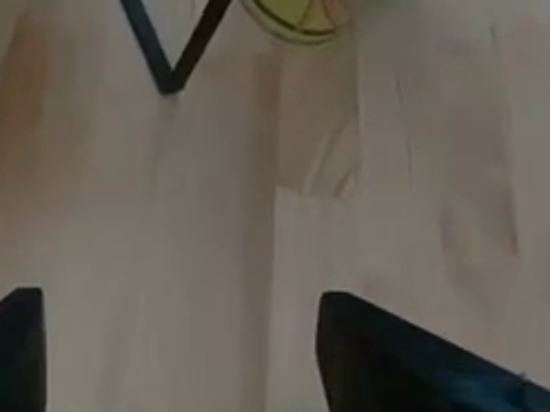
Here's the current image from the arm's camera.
the spot at column 393, row 390 vs the spot at column 307, row 379 nearer camera: the spot at column 393, row 390
the spot at column 415, row 63 vs the spot at column 65, row 266 nearer camera: the spot at column 65, row 266
camera range to the spot at column 253, row 207: 350mm
measured depth of the spot at column 194, row 40: 318mm
distance from camera to the spot at column 238, row 395: 307mm
